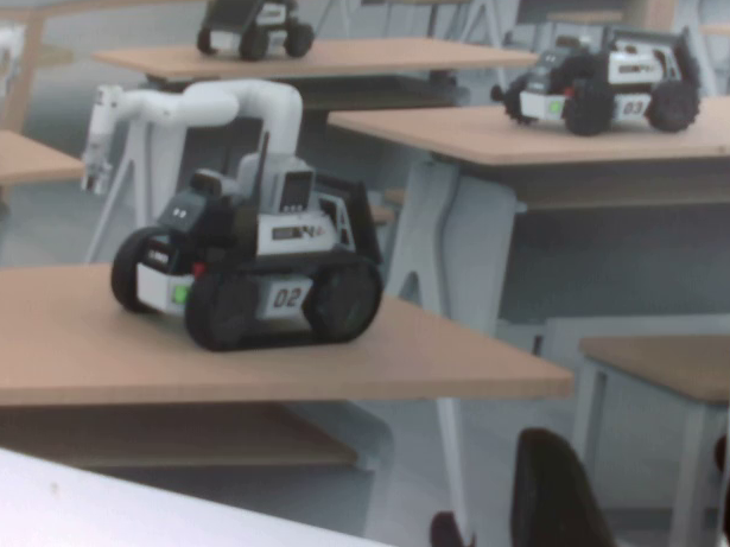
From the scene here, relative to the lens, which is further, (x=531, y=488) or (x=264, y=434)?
(x=264, y=434)

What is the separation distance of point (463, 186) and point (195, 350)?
0.070 metres

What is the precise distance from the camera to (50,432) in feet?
0.559

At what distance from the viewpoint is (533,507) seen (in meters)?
0.091

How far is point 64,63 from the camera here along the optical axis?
0.637 feet

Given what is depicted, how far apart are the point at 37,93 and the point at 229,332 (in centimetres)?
9.1

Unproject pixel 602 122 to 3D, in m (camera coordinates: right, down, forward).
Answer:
(0.048, -0.031, 0.148)

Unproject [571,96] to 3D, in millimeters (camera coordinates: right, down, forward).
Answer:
(43, -37, 151)

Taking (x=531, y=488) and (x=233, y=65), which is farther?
(x=233, y=65)

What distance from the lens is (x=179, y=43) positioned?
183mm

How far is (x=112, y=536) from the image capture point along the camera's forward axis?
6.37 inches

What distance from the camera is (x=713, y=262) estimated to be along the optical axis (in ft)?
0.450

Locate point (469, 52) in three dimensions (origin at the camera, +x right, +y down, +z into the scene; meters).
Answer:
(0.023, -0.049, 0.161)

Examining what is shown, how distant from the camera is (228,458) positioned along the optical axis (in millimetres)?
158

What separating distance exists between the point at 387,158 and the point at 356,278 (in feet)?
0.091

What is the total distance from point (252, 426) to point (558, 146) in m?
0.088

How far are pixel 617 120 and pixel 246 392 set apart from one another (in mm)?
95

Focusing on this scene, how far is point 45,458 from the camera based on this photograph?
171 mm

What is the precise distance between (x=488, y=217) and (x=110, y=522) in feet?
0.354

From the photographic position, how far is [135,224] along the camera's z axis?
176mm
